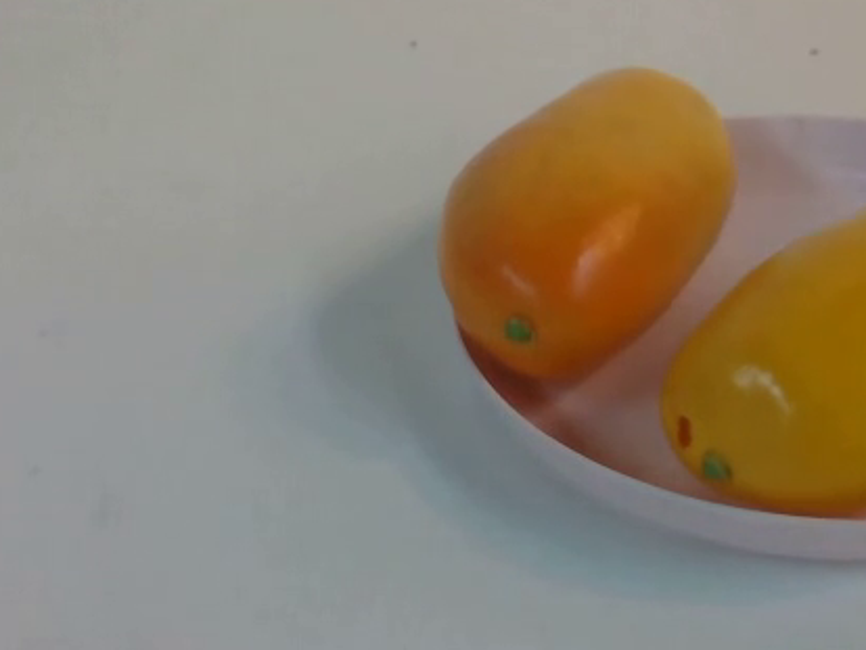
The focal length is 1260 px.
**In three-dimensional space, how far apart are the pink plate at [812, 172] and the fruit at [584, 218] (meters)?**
0.134 meters

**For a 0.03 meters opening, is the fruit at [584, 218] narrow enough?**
nope

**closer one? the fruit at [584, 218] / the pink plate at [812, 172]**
the fruit

